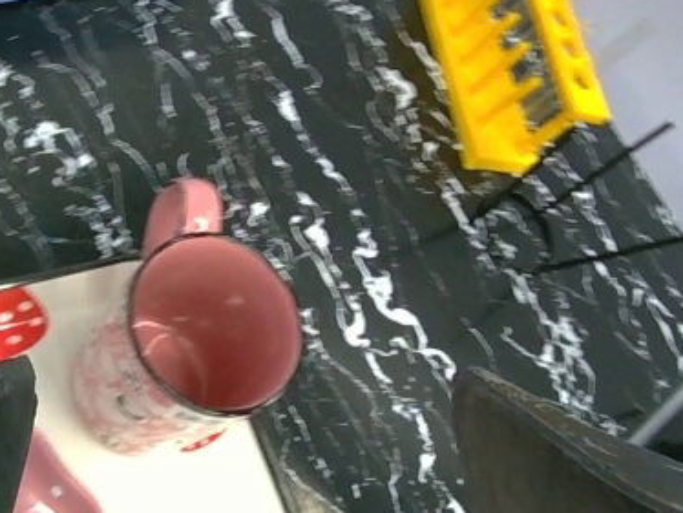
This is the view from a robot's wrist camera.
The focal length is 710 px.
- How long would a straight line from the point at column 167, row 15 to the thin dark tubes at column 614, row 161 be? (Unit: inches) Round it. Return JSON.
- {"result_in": 19}
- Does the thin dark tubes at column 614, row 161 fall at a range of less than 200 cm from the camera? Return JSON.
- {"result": true}
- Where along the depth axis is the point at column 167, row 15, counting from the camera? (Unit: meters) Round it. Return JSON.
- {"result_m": 0.53}
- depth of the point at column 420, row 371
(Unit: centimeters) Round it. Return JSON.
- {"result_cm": 52}
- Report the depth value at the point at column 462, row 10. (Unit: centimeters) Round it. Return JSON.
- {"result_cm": 70}
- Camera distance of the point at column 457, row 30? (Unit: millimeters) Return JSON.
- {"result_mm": 691}
